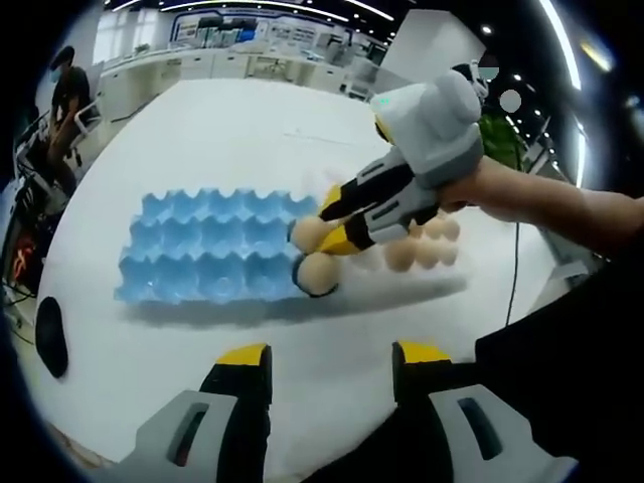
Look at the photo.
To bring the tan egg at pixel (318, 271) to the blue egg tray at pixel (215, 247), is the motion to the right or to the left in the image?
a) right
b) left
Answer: b) left
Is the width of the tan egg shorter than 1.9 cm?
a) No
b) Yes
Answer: a) No
